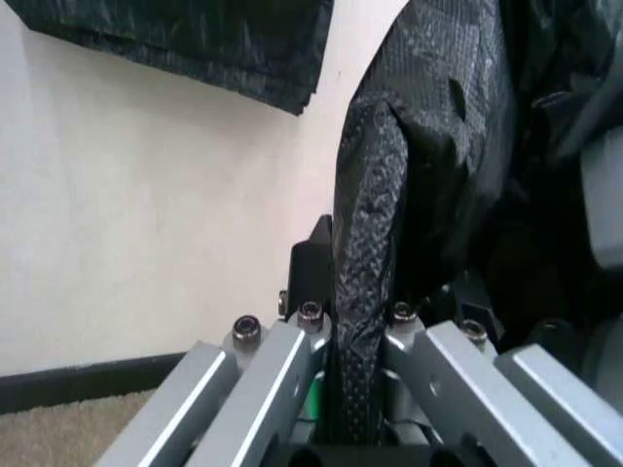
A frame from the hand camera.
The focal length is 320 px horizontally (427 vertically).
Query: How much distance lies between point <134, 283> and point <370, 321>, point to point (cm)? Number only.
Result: 46.7
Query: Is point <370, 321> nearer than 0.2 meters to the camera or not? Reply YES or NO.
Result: YES.
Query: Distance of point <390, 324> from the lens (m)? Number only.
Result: 0.090
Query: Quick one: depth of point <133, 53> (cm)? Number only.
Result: 31.7
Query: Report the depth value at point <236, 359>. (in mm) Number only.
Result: 83
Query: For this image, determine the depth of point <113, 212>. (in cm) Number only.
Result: 41.2
